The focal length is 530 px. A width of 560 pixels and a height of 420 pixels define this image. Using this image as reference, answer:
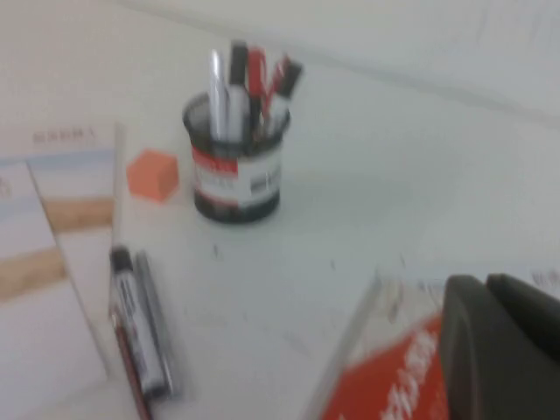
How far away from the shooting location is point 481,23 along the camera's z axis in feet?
2.087

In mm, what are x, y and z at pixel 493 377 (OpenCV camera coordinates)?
(30, 22, 73)

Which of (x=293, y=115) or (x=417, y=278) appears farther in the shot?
(x=293, y=115)

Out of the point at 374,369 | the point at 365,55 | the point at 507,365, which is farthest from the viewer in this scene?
the point at 365,55

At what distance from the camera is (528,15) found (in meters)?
0.611

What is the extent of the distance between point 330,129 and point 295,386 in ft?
1.125

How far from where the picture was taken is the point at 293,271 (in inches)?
17.74

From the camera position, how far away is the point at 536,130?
63.5cm

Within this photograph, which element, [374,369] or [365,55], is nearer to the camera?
[374,369]

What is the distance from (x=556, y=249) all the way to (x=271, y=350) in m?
0.282

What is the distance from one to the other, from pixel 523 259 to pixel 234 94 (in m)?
0.292

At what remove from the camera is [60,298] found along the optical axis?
1.375 ft

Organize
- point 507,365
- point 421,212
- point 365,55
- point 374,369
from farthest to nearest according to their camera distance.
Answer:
1. point 365,55
2. point 421,212
3. point 374,369
4. point 507,365

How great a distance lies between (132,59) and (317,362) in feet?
1.761

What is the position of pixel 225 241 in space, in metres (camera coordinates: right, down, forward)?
(-0.043, 0.023, 0.475)

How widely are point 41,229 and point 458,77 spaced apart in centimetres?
51.7

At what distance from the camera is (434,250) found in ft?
1.563

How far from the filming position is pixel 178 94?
2.211ft

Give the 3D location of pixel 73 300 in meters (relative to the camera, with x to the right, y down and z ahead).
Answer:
(-0.156, 0.067, 0.418)

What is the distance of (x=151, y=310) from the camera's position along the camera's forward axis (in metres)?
0.410

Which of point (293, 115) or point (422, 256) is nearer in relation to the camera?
point (422, 256)

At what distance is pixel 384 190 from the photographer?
54.1 cm

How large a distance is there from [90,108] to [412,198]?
1.282 feet
